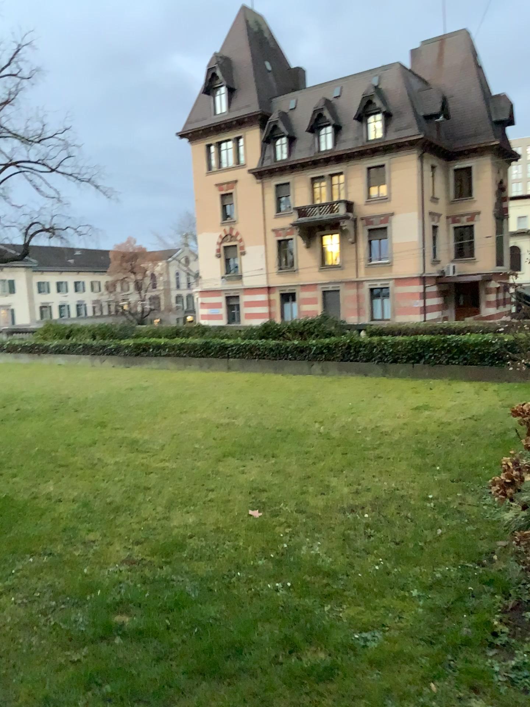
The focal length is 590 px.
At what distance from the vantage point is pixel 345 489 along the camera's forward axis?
14.7 feet

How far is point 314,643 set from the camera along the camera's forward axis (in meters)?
2.54

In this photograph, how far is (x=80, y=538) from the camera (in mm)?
3889

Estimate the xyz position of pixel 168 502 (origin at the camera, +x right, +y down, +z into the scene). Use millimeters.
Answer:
(-722, 1186, 4445)

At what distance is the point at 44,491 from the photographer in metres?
4.87

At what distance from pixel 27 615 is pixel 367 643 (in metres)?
1.69

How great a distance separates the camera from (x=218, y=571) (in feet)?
10.8

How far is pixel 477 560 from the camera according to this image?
3166 millimetres

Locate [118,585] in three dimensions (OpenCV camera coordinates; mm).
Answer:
(-790, 1304, 3199)

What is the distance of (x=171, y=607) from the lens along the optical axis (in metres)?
2.93

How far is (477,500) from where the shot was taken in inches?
159

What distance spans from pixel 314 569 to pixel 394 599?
537mm

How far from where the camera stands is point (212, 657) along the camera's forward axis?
2.50 m

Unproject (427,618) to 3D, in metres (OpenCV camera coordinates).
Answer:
(0.74, 1.23, 2.65)
